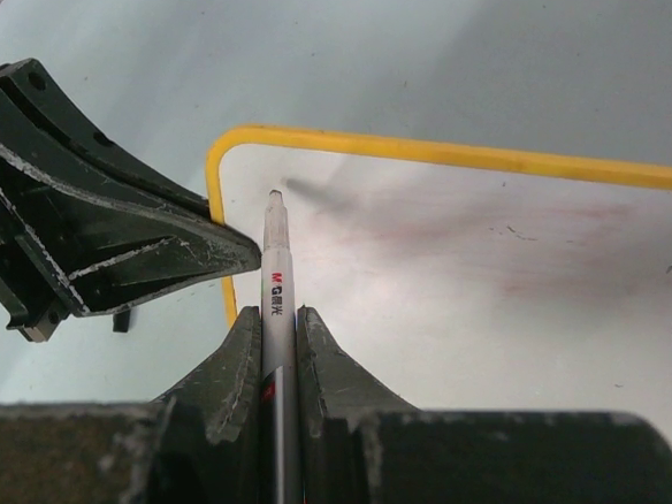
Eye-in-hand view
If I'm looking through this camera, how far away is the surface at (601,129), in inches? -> About 13.5 in.
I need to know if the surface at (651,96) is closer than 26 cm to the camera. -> No.
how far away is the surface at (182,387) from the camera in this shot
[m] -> About 0.082 m.
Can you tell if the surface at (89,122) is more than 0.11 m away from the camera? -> Yes.
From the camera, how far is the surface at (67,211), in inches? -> About 7.2 in.
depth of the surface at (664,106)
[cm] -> About 34.0 cm.
